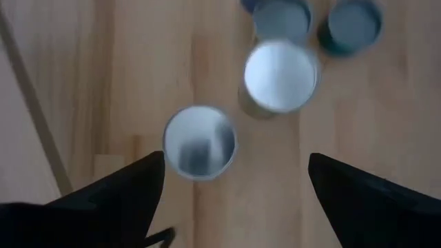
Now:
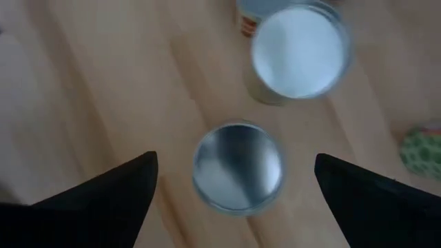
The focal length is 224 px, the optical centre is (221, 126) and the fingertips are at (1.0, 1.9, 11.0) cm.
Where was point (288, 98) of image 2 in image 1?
[264, 110]
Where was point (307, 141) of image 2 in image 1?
[268, 155]
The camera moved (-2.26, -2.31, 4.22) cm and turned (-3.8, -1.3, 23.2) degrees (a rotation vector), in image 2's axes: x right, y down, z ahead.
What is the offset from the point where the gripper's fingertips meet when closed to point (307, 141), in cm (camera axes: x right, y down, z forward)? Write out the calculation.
Same point in image 1: (268, 155)
Lens distortion: small
With the camera's turn undone = (268, 155) rotated by (3.8, 1.3, -23.2) degrees = (278, 119)
Parallax in x = 278 - 307 = -29 px
Pixels from centre = 278 - 221 = 57 px
Depth = (focal length · move right - pixels from centre · move ahead) / parallax = (224 · (-2.26) - 57 · 4.22) / (-29) = (-506.24 - 240.54) / (-29) = -746.78 / (-29) = 25.8 cm
Right of the camera = (x - centre x) · depth / focal length = (307 - 221) · 25.8 / 224 = 9.9 cm
Down from the camera = (y - centre y) · depth / focal length = (141 - 126) · 25.8 / 224 = 1.7 cm
From the fingertips = (right, down, depth) - fingertips = (9.9, 1.7, 25.8) - (1.0, 1.9, 11.0) = (8.9, -0.2, 14.8) cm
If I closed now, would that point be between the fingertips? no
